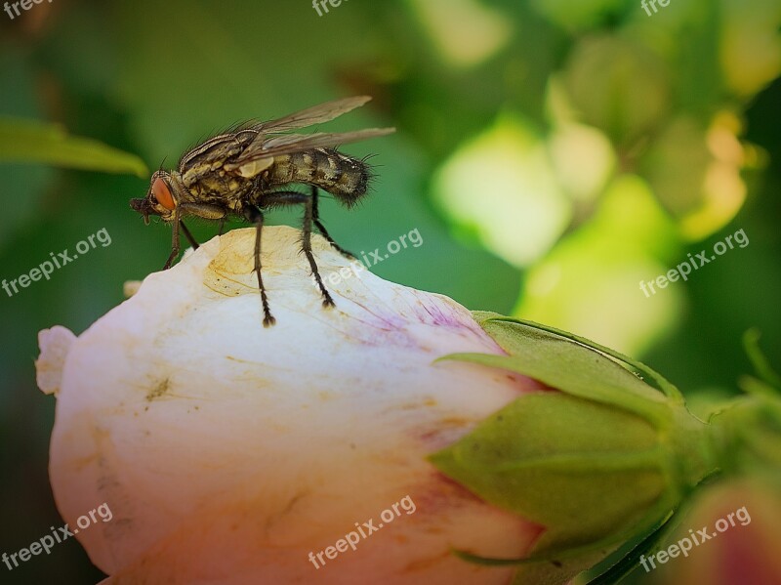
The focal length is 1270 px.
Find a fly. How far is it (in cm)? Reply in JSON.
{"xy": [263, 180], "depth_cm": 6.7}
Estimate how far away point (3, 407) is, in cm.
9.0
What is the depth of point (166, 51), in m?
0.10
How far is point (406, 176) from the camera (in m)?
0.09
